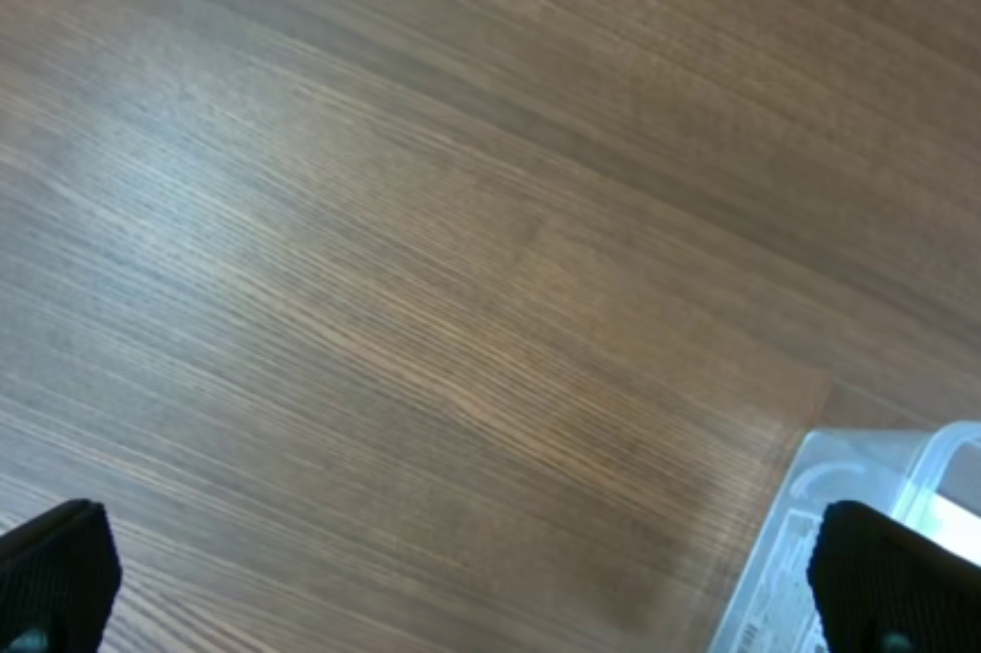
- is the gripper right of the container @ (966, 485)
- No
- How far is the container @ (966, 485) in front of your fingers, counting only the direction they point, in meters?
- About 0.209 m
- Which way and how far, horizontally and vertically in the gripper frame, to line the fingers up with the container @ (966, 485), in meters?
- Right 0.245 m, down 0.180 m
